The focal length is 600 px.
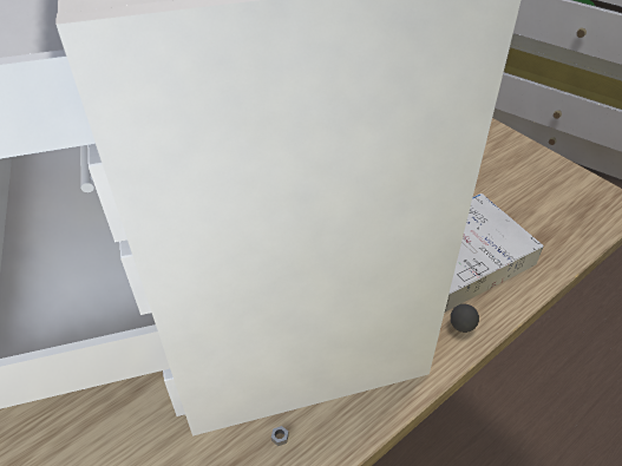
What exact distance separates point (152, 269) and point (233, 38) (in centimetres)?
18.4

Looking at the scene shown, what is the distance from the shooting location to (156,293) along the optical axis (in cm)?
45.7

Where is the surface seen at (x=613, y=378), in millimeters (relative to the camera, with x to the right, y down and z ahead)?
(788, 378, 1539)

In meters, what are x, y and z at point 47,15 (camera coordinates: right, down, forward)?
(-0.212, -0.175, 0.496)

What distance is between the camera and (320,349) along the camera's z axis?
0.571 metres

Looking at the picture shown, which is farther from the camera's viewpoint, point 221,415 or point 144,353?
point 221,415

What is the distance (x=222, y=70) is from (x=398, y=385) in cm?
42.9

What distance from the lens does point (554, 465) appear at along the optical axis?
137.6 centimetres

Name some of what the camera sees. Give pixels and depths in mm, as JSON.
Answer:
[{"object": "ball", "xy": [464, 317], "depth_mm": 682}]

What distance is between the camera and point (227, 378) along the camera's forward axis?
1.840 ft

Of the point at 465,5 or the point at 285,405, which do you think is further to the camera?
the point at 285,405

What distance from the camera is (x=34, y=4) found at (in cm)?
51.1

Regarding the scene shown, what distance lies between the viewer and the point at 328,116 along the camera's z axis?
0.387 meters

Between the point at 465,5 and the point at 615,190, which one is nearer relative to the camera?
the point at 465,5

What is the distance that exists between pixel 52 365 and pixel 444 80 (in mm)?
390

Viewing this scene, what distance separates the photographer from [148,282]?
1.465 ft

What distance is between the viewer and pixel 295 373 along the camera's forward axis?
23.13 inches

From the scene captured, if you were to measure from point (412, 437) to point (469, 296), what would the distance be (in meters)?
0.814
